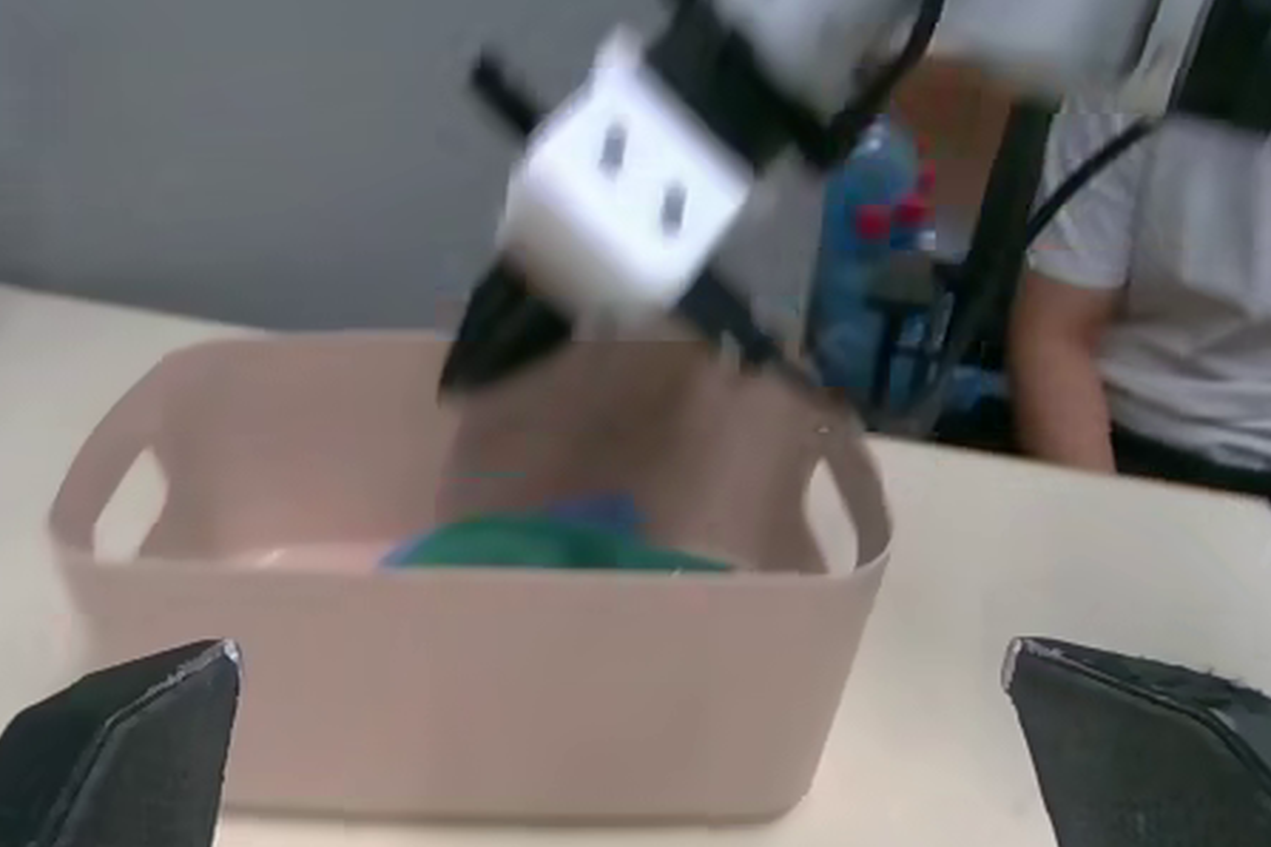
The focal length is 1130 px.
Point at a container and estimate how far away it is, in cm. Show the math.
Location: (717, 717)
Opposite edges: (60, 569), (875, 586)
Apparent span = √((875 − 60)² + (586 − 569)²) = 815 px
Actual span ≈ 21.1 cm
Depth = focal length × actual span ÷ apparent span = 1130 × 21.1 ÷ 815 = 29.3 cm
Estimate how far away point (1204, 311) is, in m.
0.88
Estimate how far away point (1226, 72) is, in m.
0.24
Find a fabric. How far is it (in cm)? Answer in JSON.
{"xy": [1269, 342], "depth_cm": 87.2}
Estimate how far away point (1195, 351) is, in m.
0.89
